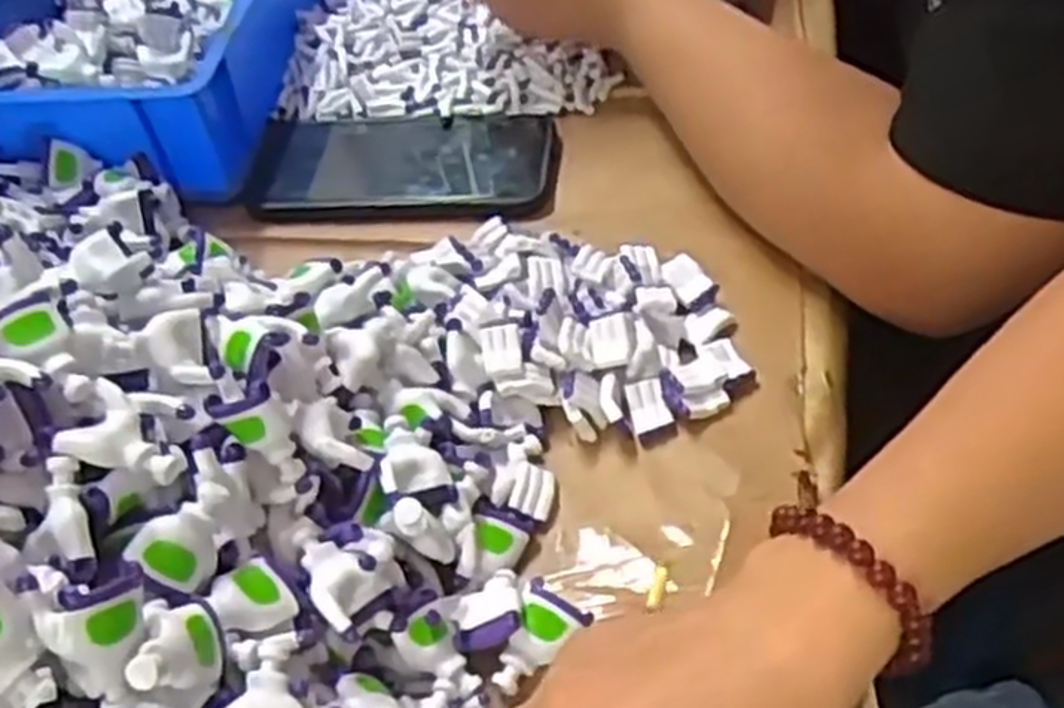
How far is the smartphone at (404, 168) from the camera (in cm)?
59.5
